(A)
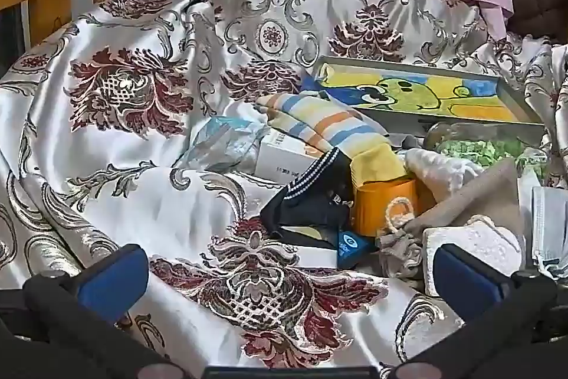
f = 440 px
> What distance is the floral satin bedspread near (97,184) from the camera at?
approximately 34.7 cm
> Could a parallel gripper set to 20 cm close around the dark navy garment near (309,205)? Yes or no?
yes
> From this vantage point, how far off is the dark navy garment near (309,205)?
approximately 39.5 cm
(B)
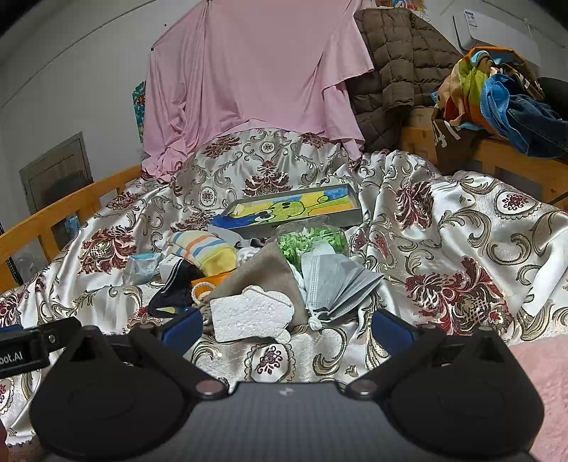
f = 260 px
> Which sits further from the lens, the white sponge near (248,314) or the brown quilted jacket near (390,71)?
the brown quilted jacket
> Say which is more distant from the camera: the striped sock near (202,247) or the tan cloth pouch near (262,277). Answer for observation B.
the striped sock
